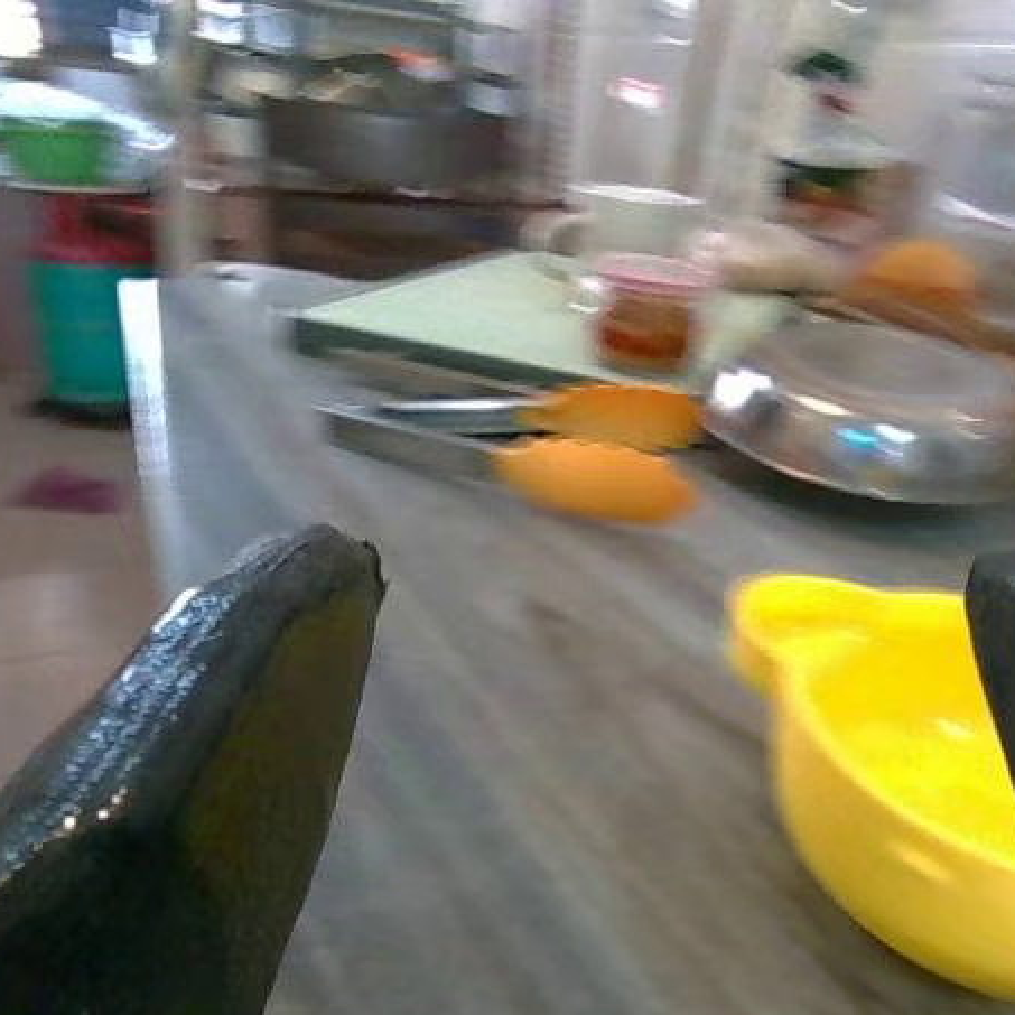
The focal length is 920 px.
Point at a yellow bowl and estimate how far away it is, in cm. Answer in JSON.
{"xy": [919, 818], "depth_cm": 17.0}
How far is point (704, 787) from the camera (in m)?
0.252
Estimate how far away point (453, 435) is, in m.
0.467
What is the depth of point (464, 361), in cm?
55.5
